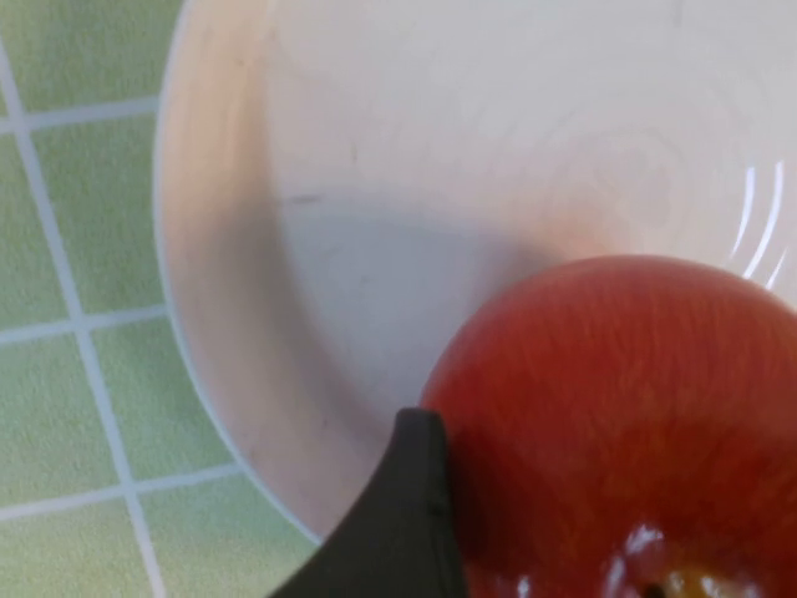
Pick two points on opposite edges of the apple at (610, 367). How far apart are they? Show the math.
Physical size ≈ 4.3 cm
Endpoints: (610, 259), (610, 568)
Size in the image = 568 - 259 = 309 px
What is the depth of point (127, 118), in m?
0.142
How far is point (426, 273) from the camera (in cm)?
16.0
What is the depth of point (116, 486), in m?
0.166
